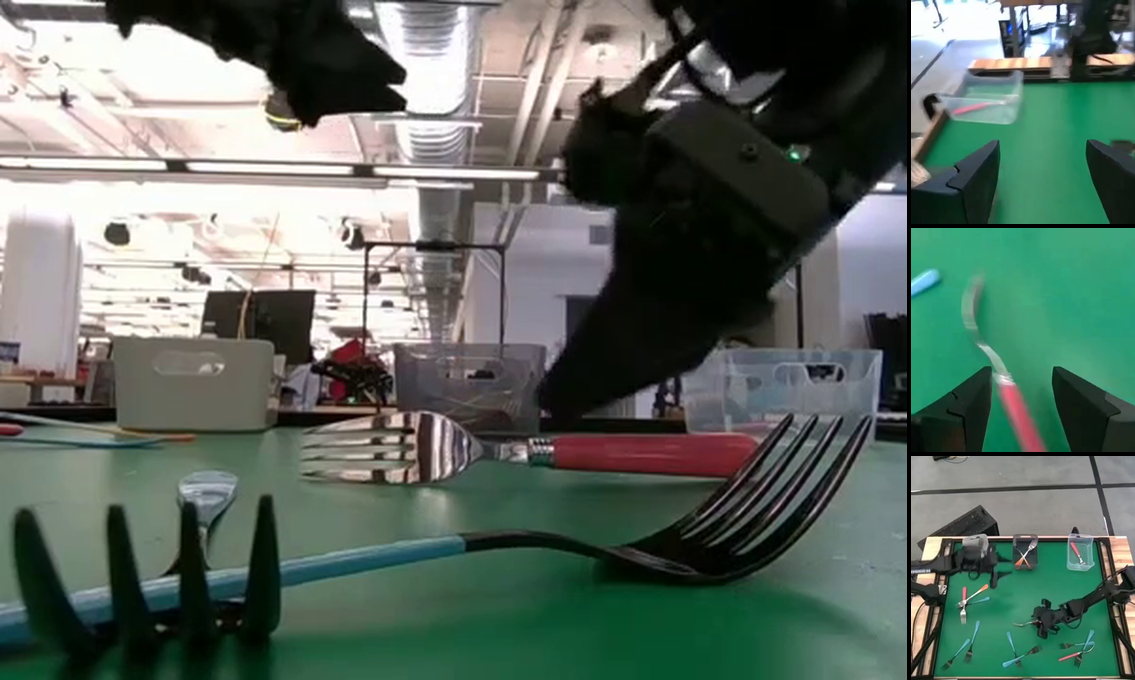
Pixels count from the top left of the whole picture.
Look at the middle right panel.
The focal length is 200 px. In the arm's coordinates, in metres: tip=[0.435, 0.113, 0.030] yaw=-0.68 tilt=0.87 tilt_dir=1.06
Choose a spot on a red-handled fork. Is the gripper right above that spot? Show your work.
Red-handled fork: at (1011, 399)
Going straight down, the gripper lands at: (1029, 387)
Gap right in the image ≈ -0.012 m
Gap up in the image ≈ -0.007 m
Image right, in the arm's axes = (cos(yaw), sin(yaw)) = (cos(-0.68), sin(-0.68)) = (0.778, -0.629)
Image up, in the arm's axes = (-sin(yaw), cos(yaw)) = (0.629, 0.778)
Move = gap right × image right + gap up × image up = -0.012 × (0.778, -0.629) + (-0.007) × (0.629, 0.778) = (-0.014, 0.002) m
New position = tip + move = (0.435, 0.113) + (-0.014, 0.002) = (0.421, 0.115) m
Distance to move = √((-0.014)² + 0.002²) = 0.014 m
Lined up (within 0.02 m)? 0.014 < 0.02, so yes
